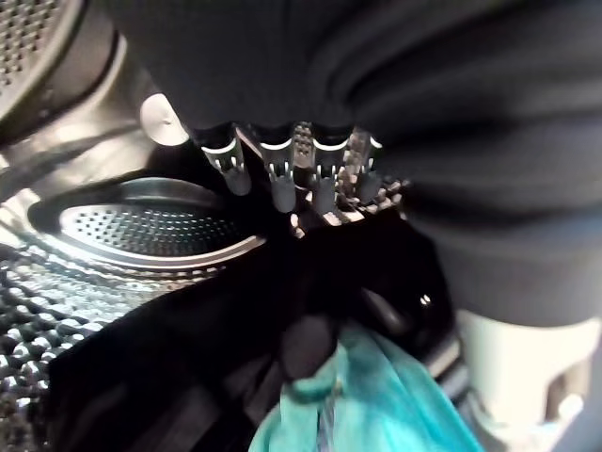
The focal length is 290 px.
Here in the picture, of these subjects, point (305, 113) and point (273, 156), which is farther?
point (273, 156)

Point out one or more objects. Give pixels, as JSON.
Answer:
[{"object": "teal cloth", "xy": [376, 405]}, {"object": "perforated drum", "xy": [141, 231]}]

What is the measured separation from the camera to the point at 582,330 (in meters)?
0.073

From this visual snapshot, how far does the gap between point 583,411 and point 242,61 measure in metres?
0.222

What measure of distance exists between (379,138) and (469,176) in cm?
2.1

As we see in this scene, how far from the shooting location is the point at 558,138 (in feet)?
0.152

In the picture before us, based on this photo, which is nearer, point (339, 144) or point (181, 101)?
point (181, 101)

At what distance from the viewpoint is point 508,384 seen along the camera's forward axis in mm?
91

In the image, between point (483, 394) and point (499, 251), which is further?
point (483, 394)

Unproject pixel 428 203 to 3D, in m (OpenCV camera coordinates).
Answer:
(0.028, -0.009, 0.068)

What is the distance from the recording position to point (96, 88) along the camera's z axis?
0.995ft

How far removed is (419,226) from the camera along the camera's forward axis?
7.0 centimetres

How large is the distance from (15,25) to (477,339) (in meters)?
0.412

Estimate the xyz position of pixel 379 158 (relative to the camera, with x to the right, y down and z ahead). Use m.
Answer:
(0.016, -0.018, 0.064)

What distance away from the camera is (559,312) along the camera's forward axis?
0.233 feet

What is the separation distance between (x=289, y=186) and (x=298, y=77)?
116mm

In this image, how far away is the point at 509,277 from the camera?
0.227 ft

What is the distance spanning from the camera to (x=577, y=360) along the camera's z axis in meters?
0.075
